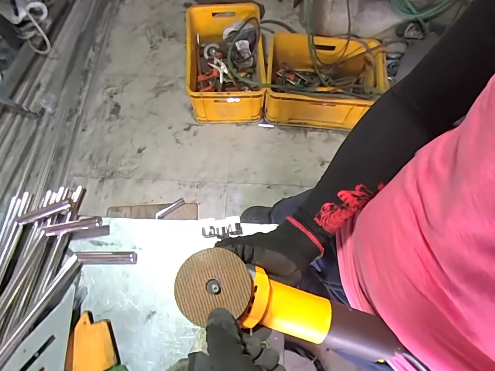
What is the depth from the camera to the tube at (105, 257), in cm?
52.5
